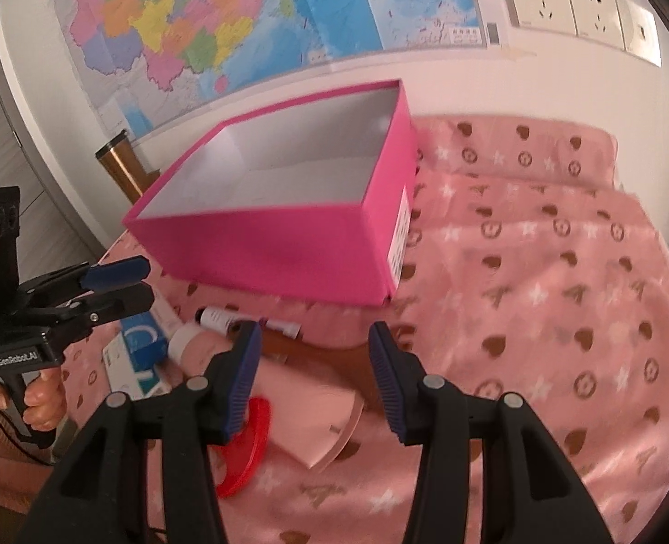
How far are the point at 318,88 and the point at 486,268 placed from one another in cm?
32.3

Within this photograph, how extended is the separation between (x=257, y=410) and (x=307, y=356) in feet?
0.18

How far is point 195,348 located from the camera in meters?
0.20

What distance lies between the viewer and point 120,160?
0.41m

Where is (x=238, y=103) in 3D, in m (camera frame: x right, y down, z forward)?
(-0.156, -0.281, 0.390)

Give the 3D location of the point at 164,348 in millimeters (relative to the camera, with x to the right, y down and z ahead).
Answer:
(-155, 73, 221)

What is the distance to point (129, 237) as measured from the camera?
1.521ft

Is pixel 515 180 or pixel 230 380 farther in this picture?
pixel 515 180

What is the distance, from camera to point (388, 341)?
0.10 meters

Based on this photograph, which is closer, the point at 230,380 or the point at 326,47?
the point at 230,380

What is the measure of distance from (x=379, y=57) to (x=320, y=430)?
39.4 centimetres

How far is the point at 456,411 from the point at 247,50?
0.47 meters

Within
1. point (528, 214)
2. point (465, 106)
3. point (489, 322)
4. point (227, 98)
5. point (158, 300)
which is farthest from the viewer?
point (227, 98)

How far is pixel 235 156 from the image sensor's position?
422mm

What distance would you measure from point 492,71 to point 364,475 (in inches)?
16.28

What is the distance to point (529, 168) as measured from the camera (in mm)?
283

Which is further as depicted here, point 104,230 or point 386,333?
point 104,230

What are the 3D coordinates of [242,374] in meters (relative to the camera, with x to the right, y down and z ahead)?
(-0.029, 0.033, 0.082)

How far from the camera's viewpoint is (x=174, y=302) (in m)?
0.29

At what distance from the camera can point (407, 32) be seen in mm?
239

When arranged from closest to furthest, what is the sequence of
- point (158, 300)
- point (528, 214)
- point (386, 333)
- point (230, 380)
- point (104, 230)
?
1. point (230, 380)
2. point (386, 333)
3. point (528, 214)
4. point (158, 300)
5. point (104, 230)

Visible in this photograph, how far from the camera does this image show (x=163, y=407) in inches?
2.53

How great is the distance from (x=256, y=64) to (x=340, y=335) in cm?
39.3
